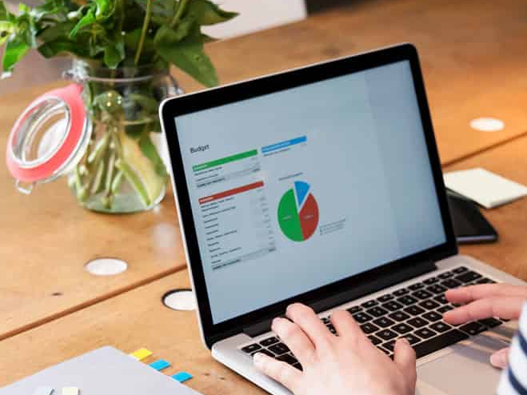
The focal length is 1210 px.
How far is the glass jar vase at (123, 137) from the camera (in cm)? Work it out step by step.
Edges: (119, 72), (119, 214)
Actual size ~ 18.1 cm
Size in pixels = 214 - 72 = 142 px
Distance = focal length * actual size / size in pixels = 1210 * 18.1 / 142 = 154.2 cm
